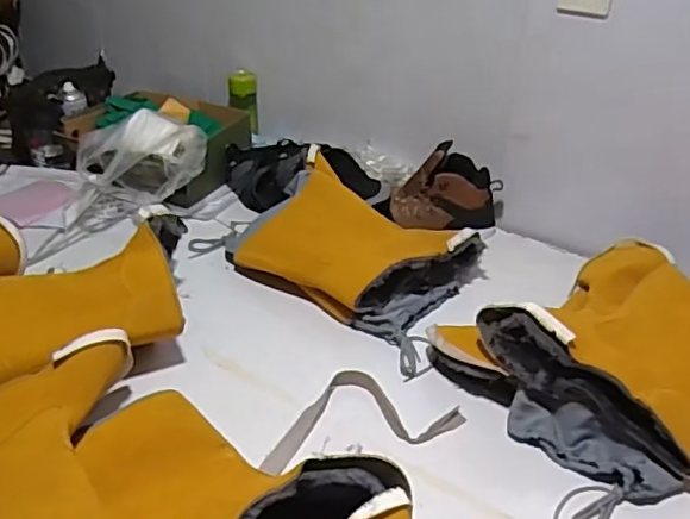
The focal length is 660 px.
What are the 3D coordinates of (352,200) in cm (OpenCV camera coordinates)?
(1.3, -10.2, 115.5)

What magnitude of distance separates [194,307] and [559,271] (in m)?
0.64

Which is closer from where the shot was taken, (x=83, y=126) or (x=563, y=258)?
(x=563, y=258)

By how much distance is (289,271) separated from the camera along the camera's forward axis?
3.646ft

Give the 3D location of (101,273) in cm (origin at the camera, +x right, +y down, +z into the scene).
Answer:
(-33.0, 1.9, 90.2)

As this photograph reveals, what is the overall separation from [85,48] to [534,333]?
5.206 ft

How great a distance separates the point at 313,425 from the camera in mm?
860

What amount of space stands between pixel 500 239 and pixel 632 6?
46.5cm

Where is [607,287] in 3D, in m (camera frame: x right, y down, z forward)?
(0.400, 0.043, 1.013)

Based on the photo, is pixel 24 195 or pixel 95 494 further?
pixel 24 195

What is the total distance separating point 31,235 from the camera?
1.24 m

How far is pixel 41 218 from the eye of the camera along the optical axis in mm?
1275

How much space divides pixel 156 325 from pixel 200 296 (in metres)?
0.22

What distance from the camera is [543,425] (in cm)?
85.2

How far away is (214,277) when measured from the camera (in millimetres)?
1160

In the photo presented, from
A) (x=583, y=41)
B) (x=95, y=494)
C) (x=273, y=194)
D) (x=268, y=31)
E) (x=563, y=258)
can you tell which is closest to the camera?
(x=95, y=494)

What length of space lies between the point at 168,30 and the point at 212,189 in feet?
1.84

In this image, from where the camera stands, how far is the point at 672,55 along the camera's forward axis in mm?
1050

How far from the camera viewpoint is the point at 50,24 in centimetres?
194.6

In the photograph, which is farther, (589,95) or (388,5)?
(388,5)

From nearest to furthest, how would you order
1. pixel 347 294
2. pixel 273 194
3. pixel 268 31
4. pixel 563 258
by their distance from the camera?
pixel 347 294
pixel 563 258
pixel 273 194
pixel 268 31

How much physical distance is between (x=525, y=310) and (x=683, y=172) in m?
0.49

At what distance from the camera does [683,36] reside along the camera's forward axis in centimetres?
102.9
